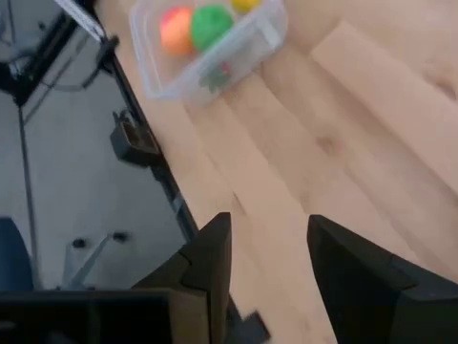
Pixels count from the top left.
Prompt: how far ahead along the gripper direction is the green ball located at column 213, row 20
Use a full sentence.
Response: In the pointing direction, the distance still to close between the jaws and the green ball located at column 213, row 20 is 27.1 cm.

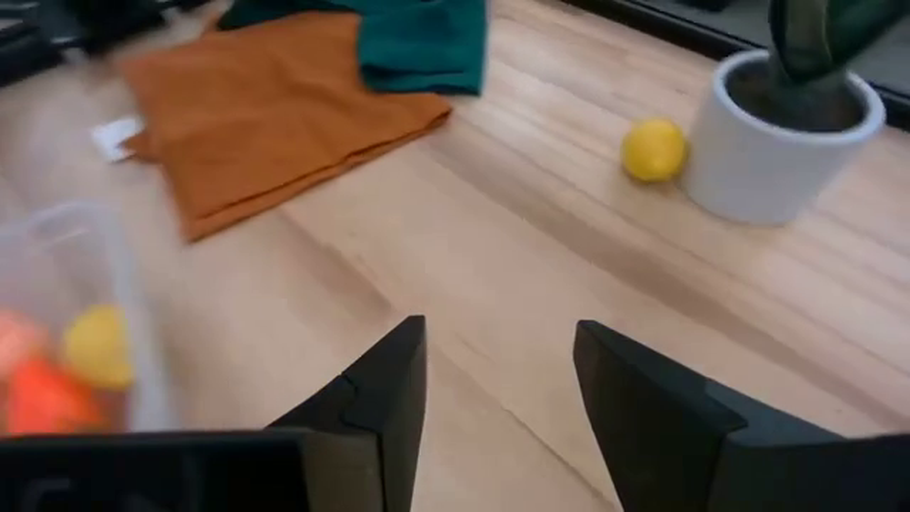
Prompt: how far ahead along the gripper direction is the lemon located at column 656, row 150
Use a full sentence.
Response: In the pointing direction, the distance still to close between the jaws and the lemon located at column 656, row 150 is 22.9 cm.

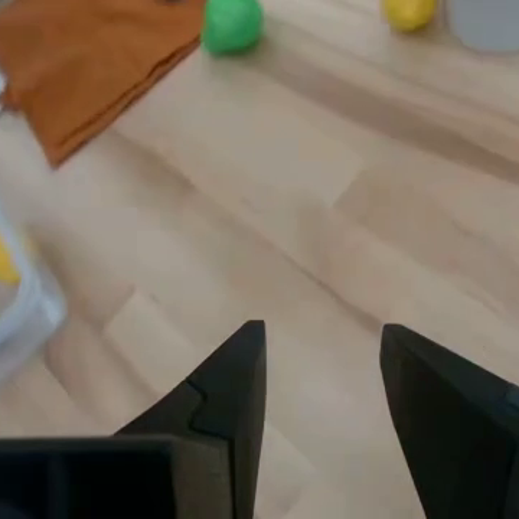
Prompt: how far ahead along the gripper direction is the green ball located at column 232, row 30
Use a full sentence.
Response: In the pointing direction, the distance still to close between the jaws and the green ball located at column 232, row 30 is 33.7 cm.

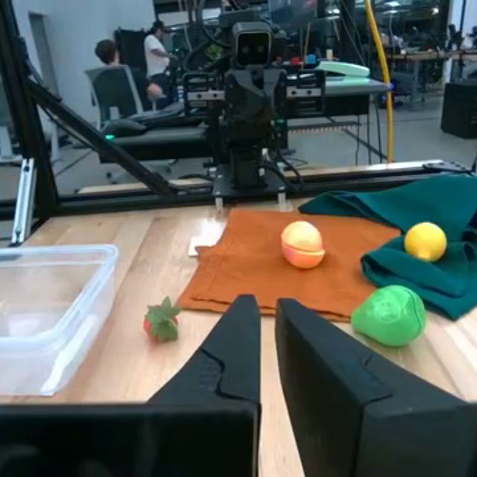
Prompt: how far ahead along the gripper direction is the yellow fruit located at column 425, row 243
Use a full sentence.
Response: In the pointing direction, the distance still to close between the jaws and the yellow fruit located at column 425, row 243 is 35.2 cm.

